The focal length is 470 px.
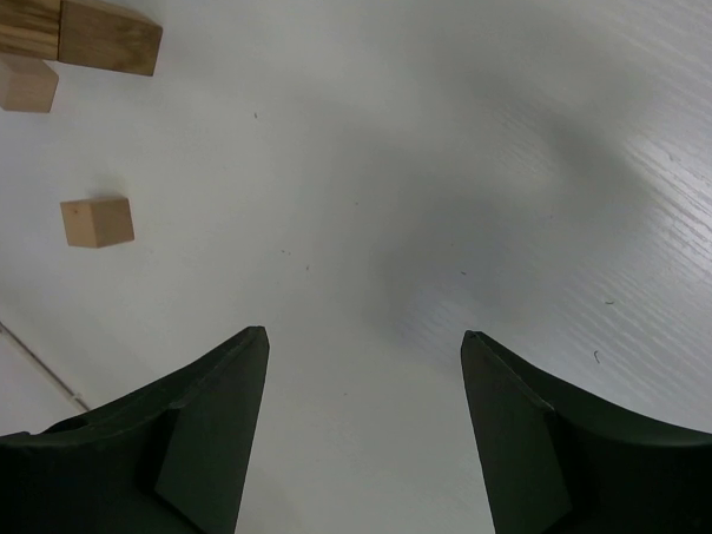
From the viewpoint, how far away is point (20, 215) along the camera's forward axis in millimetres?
381

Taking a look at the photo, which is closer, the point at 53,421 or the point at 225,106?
the point at 225,106

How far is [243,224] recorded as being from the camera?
28.7 centimetres

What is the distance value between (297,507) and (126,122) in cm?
28.9

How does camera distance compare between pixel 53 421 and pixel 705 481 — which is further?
pixel 53 421

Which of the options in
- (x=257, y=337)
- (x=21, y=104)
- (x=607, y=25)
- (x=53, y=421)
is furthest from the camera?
(x=53, y=421)

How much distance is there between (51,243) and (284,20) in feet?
0.873

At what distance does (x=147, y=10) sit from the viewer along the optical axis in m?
0.279

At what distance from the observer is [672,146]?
185mm

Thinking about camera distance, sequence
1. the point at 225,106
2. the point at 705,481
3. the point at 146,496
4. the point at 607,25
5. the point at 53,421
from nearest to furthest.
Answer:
the point at 705,481, the point at 146,496, the point at 607,25, the point at 225,106, the point at 53,421

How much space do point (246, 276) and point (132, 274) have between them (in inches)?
4.11

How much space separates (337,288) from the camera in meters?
0.269

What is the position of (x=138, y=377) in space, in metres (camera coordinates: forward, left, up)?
(0.367, 0.172, -0.088)

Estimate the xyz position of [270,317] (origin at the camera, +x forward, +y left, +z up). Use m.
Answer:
(0.295, 0.054, -0.032)

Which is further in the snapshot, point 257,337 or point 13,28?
point 13,28

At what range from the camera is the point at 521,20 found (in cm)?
19.7

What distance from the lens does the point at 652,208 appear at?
192mm

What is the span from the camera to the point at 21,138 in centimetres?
35.7

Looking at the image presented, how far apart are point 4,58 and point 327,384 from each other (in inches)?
11.64

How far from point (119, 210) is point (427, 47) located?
0.751 feet

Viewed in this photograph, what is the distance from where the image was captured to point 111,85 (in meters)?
0.306

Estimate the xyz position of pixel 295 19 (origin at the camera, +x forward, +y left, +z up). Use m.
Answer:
(0.241, 0.031, 0.128)

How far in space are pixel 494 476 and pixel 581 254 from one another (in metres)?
0.133
